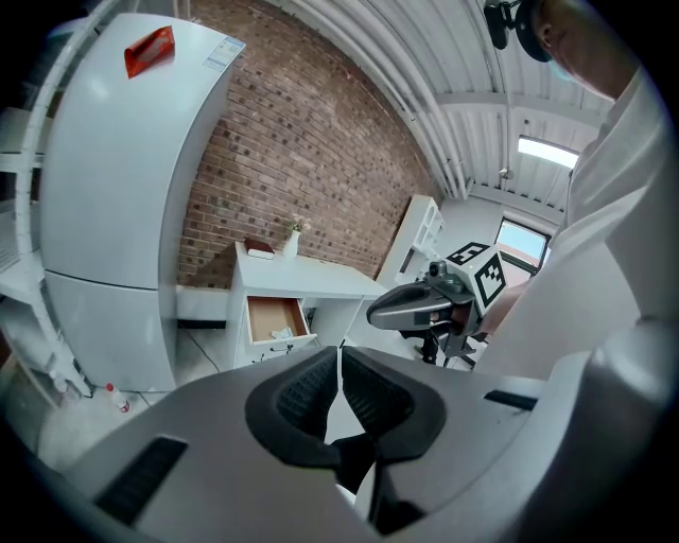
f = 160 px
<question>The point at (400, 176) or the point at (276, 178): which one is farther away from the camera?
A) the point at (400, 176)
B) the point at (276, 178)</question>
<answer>A) the point at (400, 176)</answer>
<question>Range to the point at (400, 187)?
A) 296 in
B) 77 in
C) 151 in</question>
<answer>B) 77 in</answer>
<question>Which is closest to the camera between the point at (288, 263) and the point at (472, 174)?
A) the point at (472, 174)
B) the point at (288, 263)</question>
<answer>B) the point at (288, 263)</answer>
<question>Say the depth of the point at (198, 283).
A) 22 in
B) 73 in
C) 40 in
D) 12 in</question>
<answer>C) 40 in</answer>
